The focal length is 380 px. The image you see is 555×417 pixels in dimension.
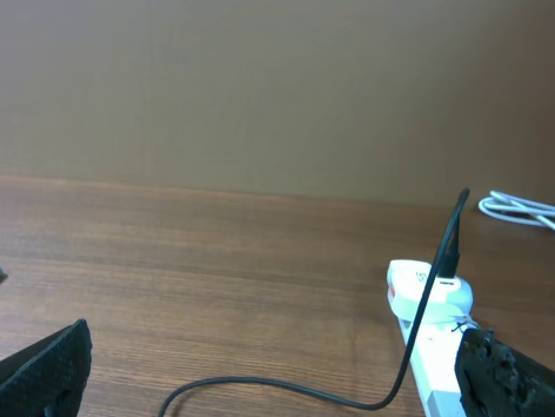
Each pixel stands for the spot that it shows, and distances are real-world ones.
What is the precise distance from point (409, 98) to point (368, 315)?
340 millimetres

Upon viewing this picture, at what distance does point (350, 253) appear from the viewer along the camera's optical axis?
48.7cm

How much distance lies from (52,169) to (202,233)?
327 millimetres

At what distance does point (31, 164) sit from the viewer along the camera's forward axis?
639 millimetres

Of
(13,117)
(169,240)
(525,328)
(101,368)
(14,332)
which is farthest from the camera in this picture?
(13,117)

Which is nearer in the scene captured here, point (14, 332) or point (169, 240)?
point (14, 332)

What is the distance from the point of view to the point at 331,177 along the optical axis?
62.3cm

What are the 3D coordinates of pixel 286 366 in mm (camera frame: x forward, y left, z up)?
(318, -7, -132)

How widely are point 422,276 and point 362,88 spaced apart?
320mm

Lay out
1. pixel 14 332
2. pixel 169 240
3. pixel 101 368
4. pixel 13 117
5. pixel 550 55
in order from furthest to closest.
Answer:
pixel 13 117
pixel 550 55
pixel 169 240
pixel 14 332
pixel 101 368

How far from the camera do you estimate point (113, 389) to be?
28.9cm

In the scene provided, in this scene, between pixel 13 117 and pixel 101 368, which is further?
pixel 13 117

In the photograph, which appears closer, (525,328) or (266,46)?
(525,328)

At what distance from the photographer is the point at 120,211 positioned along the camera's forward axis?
1.830 feet

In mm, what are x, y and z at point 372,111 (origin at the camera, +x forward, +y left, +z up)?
(574, -143, 146)

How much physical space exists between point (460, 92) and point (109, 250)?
0.529m

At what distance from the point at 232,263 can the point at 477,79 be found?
43.4cm

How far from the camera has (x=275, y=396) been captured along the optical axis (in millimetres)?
293

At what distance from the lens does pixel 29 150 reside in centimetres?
62.8

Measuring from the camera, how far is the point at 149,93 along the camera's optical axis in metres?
0.578

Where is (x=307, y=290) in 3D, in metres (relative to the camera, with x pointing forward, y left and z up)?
(0.414, -0.033, -0.088)

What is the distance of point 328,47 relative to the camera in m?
0.537

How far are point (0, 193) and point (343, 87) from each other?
0.554m
